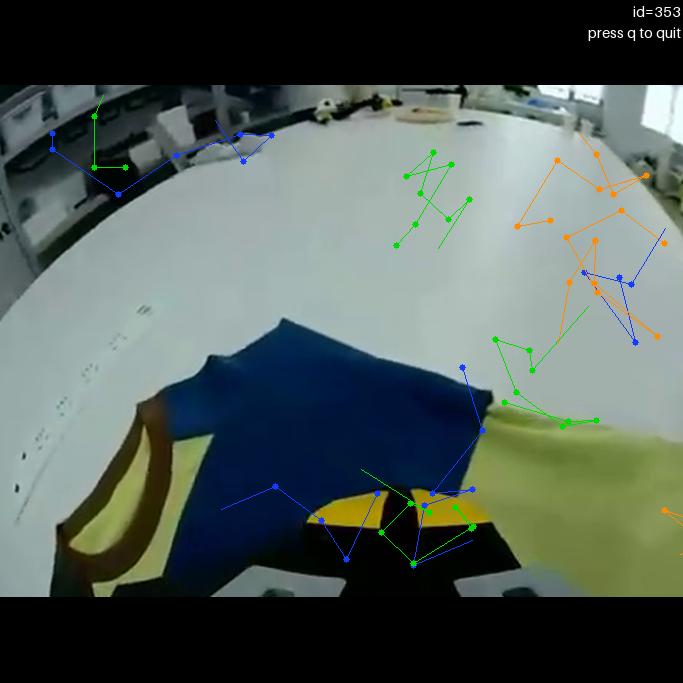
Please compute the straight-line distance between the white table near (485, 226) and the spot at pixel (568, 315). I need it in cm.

approximately 14.9 centimetres

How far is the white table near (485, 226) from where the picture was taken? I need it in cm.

approximately 30.7 centimetres

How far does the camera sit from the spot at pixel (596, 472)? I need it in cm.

approximately 12.1 centimetres

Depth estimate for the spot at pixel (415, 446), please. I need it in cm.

approximately 15.2 centimetres

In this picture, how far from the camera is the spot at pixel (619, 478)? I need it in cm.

approximately 11.4 centimetres

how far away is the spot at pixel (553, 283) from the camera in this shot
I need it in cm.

approximately 23.1 centimetres

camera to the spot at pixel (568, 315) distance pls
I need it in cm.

approximately 20.2 centimetres

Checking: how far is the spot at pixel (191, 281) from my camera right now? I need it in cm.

approximately 30.4 centimetres

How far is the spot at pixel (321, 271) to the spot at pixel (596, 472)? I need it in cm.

approximately 25.2 centimetres

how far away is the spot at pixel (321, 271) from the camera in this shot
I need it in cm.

approximately 27.8 centimetres

